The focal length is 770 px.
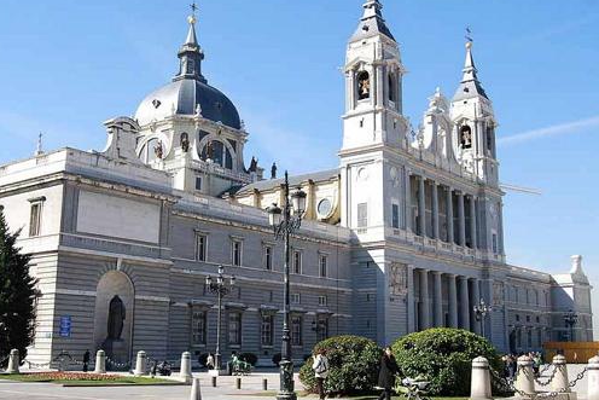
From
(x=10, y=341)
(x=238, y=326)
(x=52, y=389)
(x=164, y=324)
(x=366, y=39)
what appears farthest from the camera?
(x=366, y=39)

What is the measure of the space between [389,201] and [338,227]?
484 centimetres

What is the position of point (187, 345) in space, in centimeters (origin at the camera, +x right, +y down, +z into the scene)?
(-716, 929, 4983)

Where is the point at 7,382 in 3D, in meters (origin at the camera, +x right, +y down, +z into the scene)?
(-11.65, 7.29, 31.22)

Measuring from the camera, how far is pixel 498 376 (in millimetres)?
25605

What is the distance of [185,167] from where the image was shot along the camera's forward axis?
78625 mm

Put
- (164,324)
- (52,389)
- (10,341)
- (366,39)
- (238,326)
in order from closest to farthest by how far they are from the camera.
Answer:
(52,389)
(10,341)
(164,324)
(238,326)
(366,39)

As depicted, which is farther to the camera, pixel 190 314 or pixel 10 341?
pixel 190 314

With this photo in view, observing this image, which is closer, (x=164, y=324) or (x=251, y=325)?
(x=164, y=324)

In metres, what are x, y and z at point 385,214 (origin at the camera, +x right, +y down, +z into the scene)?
(7.21, 1.21, 64.40)

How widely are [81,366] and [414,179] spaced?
130 feet

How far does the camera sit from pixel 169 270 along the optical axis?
152 ft

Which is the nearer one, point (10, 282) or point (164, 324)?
point (10, 282)

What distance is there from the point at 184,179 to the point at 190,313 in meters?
30.2

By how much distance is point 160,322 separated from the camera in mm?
44938

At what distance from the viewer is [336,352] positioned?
26633 millimetres

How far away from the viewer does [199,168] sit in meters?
79.8

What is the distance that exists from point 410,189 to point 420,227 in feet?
13.1

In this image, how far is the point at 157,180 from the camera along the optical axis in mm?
46468

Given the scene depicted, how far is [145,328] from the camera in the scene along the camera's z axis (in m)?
44.0

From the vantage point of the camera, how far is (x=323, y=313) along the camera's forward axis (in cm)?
6160

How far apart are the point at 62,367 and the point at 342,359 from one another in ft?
62.6

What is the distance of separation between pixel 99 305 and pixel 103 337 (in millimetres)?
1832
